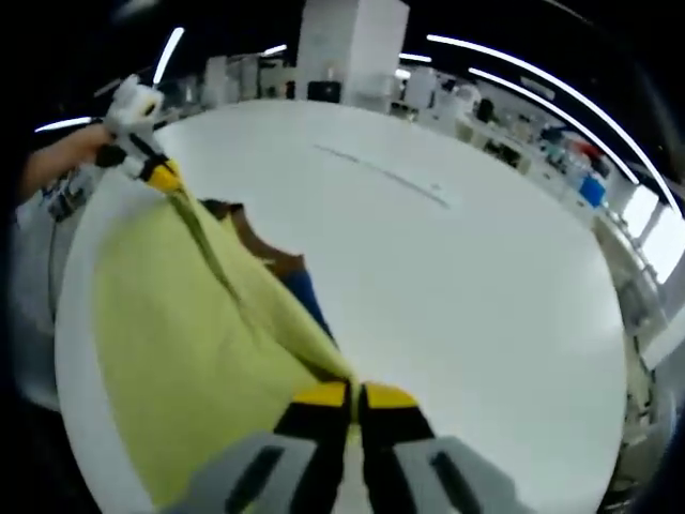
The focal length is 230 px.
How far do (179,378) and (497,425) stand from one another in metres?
0.21

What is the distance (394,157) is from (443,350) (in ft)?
1.18

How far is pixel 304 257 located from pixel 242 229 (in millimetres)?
73

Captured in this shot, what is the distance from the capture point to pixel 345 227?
0.712ft

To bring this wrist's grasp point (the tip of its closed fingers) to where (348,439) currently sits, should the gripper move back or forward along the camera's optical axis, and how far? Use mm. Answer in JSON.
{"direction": "back", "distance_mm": 31}

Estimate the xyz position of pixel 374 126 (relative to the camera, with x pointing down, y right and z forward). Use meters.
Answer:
(-0.447, 0.068, 0.562)

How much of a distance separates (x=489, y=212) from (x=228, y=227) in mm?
345

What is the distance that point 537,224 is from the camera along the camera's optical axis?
29.5 centimetres

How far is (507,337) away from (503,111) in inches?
240.29

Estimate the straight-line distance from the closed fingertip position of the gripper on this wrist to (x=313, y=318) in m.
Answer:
0.05

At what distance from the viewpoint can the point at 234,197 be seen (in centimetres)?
24.2

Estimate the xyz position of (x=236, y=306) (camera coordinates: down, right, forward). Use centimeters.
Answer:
(2.2, -8.3, 14.6)

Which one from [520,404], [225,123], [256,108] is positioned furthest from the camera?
[256,108]

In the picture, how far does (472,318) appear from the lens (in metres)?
0.16

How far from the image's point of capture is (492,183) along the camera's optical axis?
1.244 feet

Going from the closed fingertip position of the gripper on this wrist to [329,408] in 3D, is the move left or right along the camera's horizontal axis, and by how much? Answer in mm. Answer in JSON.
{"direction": "left", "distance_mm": 21}

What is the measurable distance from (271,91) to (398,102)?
4.40m

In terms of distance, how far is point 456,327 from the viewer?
6.04 inches

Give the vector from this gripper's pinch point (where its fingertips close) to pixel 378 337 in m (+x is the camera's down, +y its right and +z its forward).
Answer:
(-0.015, 0.007, 0.017)

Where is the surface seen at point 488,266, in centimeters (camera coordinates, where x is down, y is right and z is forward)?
(-1.1, 14.3, 20.3)

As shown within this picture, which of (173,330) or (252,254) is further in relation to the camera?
(252,254)

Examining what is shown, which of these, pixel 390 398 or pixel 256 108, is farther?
pixel 256 108

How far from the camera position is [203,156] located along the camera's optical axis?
0.35 m

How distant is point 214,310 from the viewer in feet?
0.46

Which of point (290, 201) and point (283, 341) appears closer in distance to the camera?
point (283, 341)

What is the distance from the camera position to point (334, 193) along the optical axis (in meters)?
0.26

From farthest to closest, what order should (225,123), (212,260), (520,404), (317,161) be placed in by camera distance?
1. (225,123)
2. (317,161)
3. (212,260)
4. (520,404)
